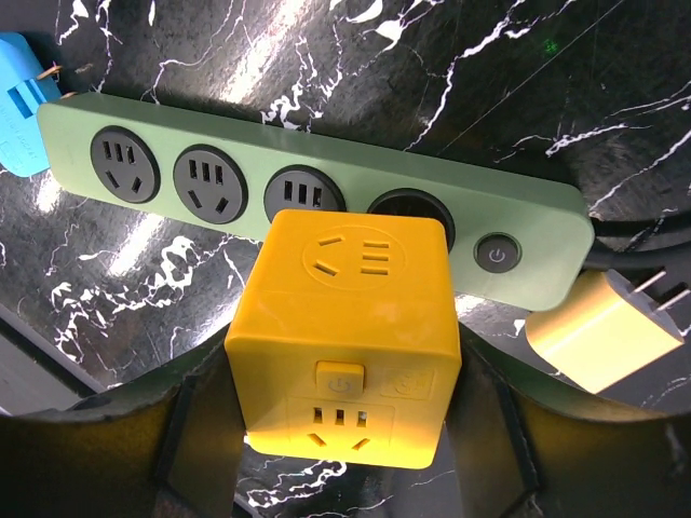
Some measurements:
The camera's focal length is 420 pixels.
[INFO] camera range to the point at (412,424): 4.5 inches
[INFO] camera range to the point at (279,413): 4.6 inches
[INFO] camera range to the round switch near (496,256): 6.4 inches
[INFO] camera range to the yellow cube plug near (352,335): 4.0 inches
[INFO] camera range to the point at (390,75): 6.7 inches
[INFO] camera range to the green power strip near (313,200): 6.8 inches
